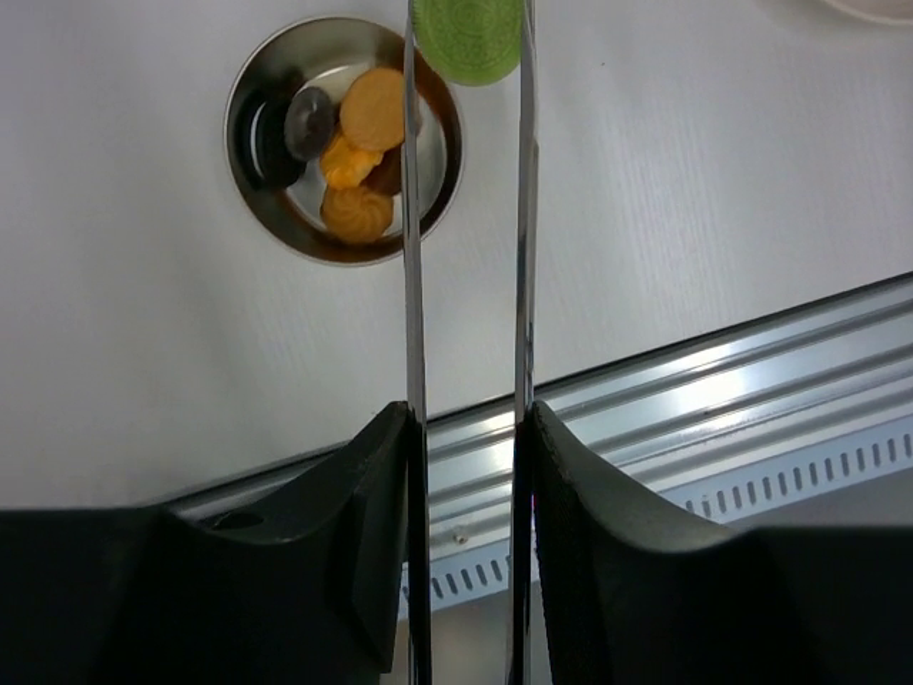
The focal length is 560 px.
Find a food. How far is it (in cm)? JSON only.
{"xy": [347, 164], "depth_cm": 29.6}
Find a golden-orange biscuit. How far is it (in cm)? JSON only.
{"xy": [357, 214], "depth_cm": 31.3}
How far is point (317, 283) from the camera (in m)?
0.341
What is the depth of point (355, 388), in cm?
35.8
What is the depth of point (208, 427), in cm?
36.1
